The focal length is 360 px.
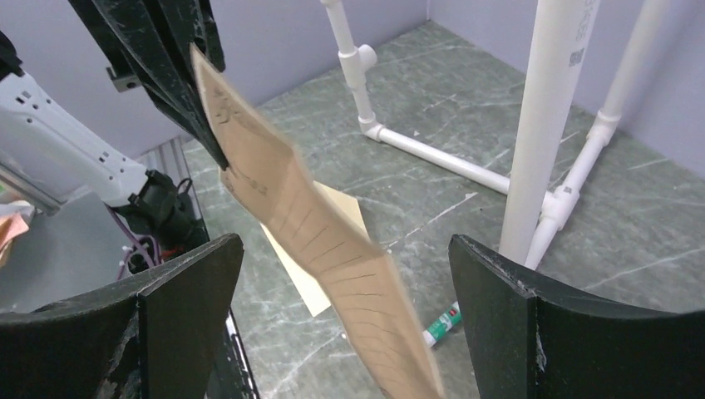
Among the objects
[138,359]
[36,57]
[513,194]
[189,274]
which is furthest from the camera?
[36,57]

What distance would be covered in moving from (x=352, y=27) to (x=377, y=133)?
0.35 metres

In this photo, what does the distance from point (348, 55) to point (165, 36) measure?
40.3 centimetres

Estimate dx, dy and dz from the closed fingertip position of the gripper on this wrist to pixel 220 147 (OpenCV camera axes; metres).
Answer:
(-0.088, -0.053, 0.095)

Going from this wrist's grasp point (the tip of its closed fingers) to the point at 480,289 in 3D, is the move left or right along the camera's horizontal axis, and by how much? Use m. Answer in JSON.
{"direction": "right", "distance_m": 0.043}

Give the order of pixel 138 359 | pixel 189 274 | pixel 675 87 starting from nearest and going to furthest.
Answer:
pixel 138 359 < pixel 189 274 < pixel 675 87

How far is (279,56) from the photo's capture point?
0.83 meters

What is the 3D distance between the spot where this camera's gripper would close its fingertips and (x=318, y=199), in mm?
36

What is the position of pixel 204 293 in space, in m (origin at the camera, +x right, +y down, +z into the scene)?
(-0.049, 0.030, 0.114)

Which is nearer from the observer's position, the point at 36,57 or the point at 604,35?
the point at 604,35

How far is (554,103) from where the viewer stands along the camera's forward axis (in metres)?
0.19

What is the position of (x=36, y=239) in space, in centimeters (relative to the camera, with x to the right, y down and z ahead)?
(-66.5, 8.6, 73.4)

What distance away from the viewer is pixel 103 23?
0.661 ft

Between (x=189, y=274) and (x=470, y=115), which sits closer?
(x=189, y=274)

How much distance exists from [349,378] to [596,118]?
0.56 meters

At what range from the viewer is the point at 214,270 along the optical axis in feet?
0.41

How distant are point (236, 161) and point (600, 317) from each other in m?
0.21

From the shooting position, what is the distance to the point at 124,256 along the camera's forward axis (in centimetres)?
65.8

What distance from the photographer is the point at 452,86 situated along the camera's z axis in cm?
76.6

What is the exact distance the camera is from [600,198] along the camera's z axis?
21.49 inches

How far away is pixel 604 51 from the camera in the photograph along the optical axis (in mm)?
576

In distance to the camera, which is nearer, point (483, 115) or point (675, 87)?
point (675, 87)

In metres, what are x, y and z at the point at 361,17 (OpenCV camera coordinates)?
(0.005, -0.436, 0.869)

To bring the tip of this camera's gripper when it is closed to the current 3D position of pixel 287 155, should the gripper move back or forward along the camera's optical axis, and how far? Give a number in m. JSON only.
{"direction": "forward", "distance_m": 0.028}

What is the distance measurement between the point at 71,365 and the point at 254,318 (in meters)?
0.51

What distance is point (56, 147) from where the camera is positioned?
45.2 cm

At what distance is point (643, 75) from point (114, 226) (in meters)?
0.97
